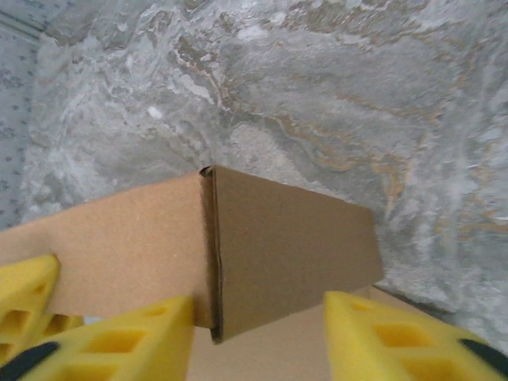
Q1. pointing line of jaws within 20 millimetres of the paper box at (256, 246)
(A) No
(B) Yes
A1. B

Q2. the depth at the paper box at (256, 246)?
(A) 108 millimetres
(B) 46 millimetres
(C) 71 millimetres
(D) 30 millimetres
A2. A

